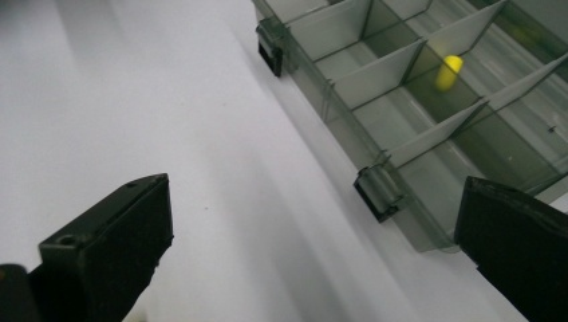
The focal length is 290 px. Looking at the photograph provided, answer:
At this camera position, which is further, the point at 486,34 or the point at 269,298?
the point at 486,34

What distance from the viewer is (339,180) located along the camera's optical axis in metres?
0.178

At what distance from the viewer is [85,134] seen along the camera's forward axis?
0.652 feet

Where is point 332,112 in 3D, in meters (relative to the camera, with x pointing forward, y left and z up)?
(0.167, -0.028, 0.028)

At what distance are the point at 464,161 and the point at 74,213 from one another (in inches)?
9.48

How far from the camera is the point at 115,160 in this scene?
0.190 meters

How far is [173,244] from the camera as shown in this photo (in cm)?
16.7

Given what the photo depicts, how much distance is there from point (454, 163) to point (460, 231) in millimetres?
109

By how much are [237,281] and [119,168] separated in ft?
0.346

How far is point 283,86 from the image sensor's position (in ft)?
0.680

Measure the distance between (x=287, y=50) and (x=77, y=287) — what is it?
0.162m

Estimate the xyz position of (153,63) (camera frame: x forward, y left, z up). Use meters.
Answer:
(0.222, 0.099, 0.074)

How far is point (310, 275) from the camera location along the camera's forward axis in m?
0.157

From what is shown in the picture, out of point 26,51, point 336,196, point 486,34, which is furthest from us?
point 26,51

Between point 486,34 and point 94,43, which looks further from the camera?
point 94,43

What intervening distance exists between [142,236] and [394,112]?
17.1cm

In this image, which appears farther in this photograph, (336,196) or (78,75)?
(78,75)

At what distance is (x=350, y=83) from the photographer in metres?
0.164

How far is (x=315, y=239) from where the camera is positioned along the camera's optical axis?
16.5 cm

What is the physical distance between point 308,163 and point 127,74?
15.3 cm

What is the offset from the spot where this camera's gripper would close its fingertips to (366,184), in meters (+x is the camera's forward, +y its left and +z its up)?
(0.037, -0.034, -0.006)

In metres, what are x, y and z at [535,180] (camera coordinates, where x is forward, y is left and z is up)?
(0.139, -0.121, -0.009)

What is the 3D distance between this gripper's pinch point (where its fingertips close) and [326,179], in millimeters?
69

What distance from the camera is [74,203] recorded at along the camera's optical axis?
18.0cm

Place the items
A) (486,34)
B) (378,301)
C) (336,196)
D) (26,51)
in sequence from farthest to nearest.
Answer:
1. (26,51)
2. (486,34)
3. (336,196)
4. (378,301)

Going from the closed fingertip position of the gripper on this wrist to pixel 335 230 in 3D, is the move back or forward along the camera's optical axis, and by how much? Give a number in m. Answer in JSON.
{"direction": "forward", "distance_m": 0.054}

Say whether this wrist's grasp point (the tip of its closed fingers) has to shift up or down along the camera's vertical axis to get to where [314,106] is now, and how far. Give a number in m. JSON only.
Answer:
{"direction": "up", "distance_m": 0.043}
